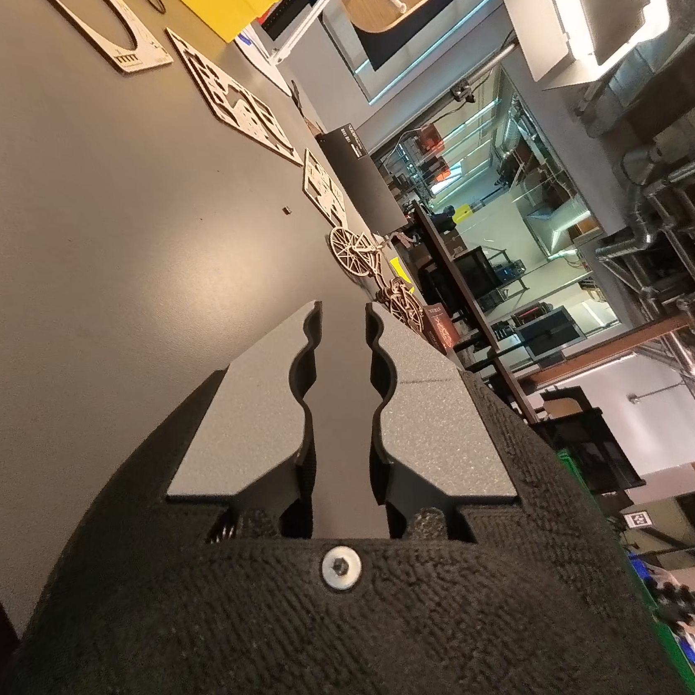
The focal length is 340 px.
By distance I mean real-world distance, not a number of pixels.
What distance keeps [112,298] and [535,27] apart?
963 millimetres

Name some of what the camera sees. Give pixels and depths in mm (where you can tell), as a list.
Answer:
- built wooden bicycle model (356, 256): 397 mm
- round cut-out (118, 35): 214 mm
- small dark chip (287, 210): 312 mm
- dark red booklet (440, 325)
- grey table (75, 238): 124 mm

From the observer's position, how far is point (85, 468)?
0.096 m

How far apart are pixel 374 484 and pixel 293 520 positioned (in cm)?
7.6

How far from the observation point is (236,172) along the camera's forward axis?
26.6 cm

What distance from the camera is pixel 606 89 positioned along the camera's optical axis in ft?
11.095

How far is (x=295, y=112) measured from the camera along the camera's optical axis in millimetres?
566

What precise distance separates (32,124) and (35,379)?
0.366 ft

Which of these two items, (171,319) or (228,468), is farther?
(171,319)

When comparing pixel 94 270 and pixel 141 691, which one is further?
pixel 94 270

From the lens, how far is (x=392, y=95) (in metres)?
4.674

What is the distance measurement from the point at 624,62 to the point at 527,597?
462.3 centimetres

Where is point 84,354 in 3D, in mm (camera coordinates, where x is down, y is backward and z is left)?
(2, -109, 86)

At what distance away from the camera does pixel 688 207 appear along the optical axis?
11.929ft

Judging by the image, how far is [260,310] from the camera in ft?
0.667

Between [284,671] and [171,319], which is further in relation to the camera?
[171,319]

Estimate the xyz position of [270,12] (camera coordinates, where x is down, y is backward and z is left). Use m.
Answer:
(-1.635, -1.571, 0.377)

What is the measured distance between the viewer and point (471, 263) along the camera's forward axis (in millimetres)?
3236
